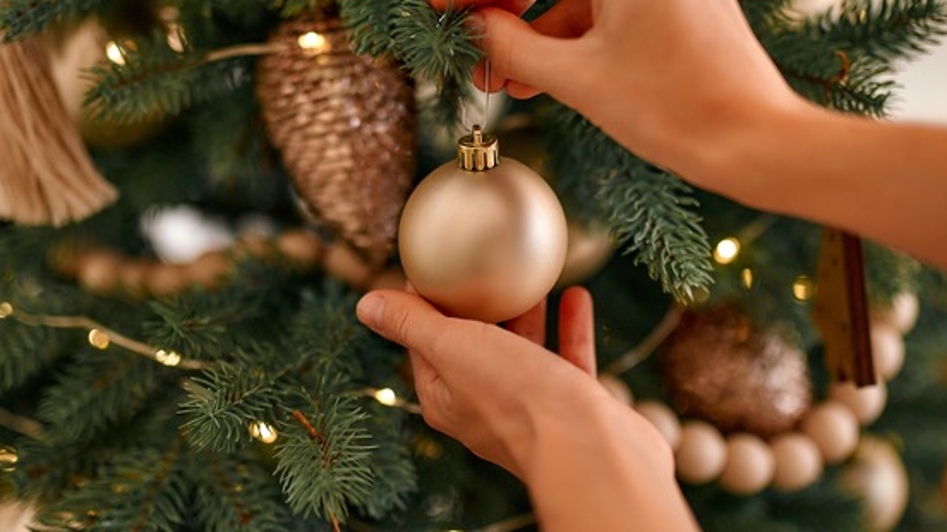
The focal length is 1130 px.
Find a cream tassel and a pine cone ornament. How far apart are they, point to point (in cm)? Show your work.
Cream tassel: at (26, 120), depth ~ 50.7 cm
Pine cone ornament: at (340, 131), depth ~ 48.4 cm
Gap across the image ~ 14.3 cm
Depth gap = 50.7 - 48.4 = 2.3 cm
Distance = sqrt(gap across the image**2 + depth gap**2) = sqrt(14.3**2 + 2.3**2) = 14.5 cm
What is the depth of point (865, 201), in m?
0.346
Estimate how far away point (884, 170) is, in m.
0.344
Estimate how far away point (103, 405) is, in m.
0.504
